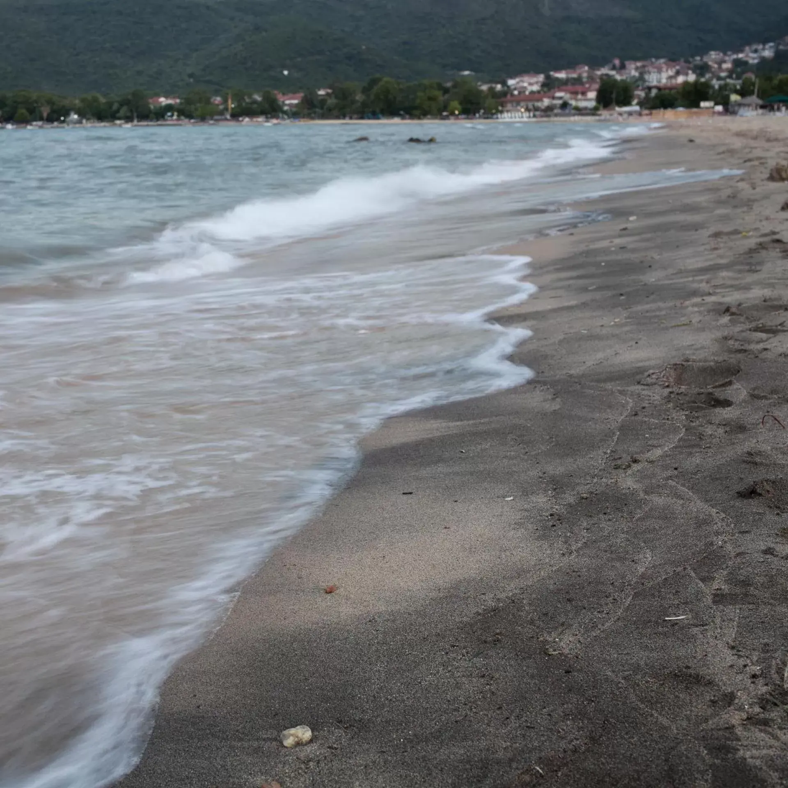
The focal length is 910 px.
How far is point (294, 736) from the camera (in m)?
2.047
